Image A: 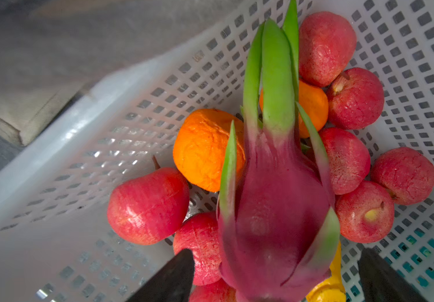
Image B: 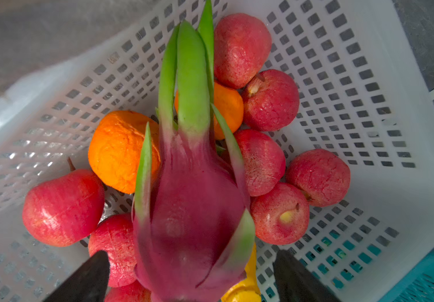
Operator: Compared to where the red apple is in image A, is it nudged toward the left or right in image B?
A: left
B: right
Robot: A: left
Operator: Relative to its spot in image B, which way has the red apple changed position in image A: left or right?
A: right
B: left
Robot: A: right
